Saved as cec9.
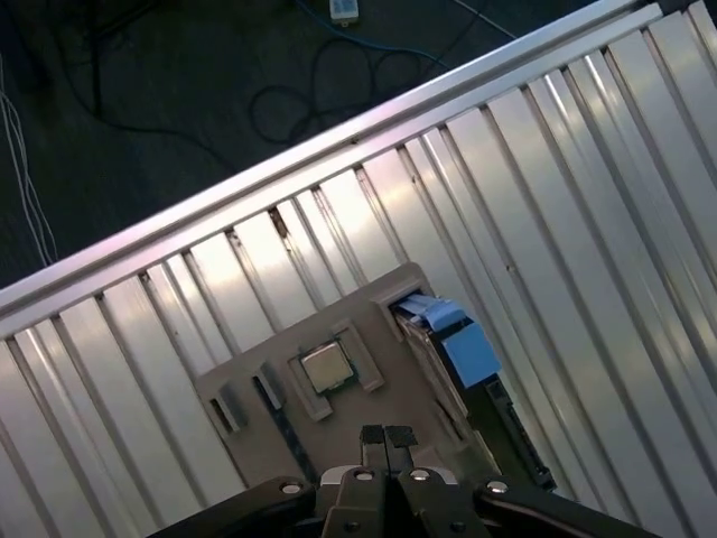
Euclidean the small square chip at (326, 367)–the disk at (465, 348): 160 mm
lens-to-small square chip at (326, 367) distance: 350 mm
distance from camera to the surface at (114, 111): 1192 mm
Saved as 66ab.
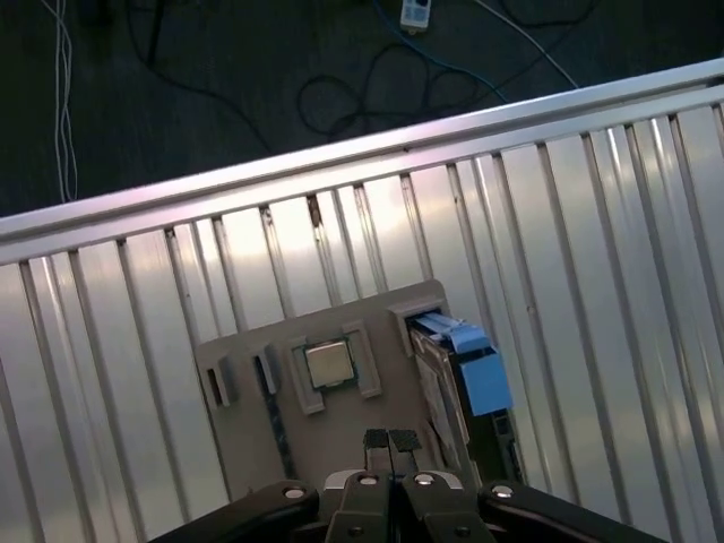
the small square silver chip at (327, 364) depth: 350 mm
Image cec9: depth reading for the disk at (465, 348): 214 mm
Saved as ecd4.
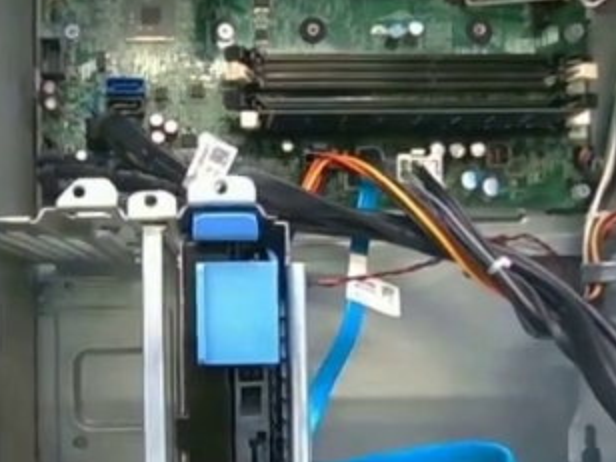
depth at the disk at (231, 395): 202 mm
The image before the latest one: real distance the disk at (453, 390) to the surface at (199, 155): 1153 mm
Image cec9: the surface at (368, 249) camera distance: 372 mm
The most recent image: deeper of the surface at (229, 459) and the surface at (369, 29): the surface at (369, 29)
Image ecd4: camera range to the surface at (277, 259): 211 mm
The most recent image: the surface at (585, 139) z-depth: 369 mm
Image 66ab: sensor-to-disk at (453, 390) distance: 225 mm
